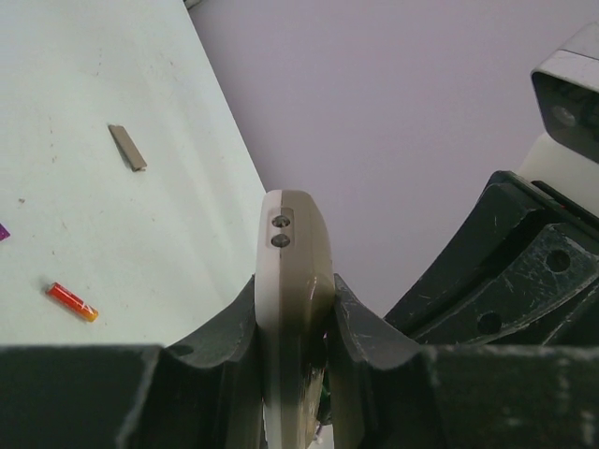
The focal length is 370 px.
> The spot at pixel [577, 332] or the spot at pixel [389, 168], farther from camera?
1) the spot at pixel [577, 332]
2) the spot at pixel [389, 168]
2
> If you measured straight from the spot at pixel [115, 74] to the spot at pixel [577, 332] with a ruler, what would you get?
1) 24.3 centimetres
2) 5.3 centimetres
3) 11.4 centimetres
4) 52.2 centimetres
4
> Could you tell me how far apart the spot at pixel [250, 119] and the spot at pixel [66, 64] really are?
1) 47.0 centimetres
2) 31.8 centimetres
1
